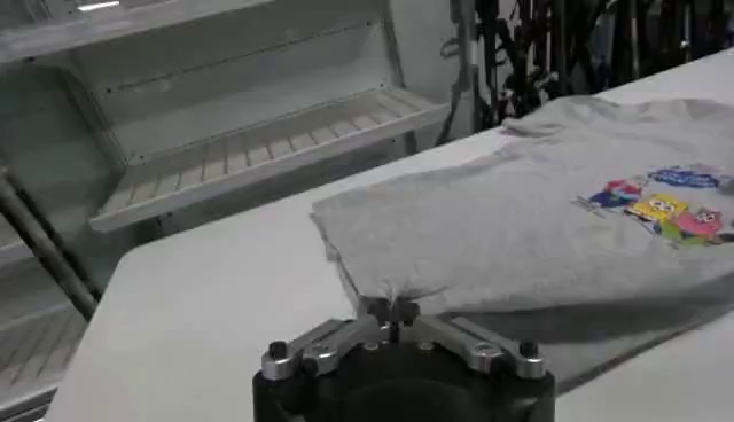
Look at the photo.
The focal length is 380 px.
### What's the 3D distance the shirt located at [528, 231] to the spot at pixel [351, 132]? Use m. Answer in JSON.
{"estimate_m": 0.684}

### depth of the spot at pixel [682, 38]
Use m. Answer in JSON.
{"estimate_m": 1.257}

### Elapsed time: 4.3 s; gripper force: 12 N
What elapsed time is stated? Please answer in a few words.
4.3 seconds

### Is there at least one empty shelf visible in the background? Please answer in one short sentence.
Yes, there is an empty shelf in the background.

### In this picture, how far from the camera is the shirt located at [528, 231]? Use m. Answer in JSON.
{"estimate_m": 0.386}

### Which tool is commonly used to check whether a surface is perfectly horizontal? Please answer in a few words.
A spirit level

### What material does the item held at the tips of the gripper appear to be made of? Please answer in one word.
Fabric

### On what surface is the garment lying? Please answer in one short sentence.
The garment is lying on a white table.

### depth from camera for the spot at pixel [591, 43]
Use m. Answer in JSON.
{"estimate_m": 1.392}

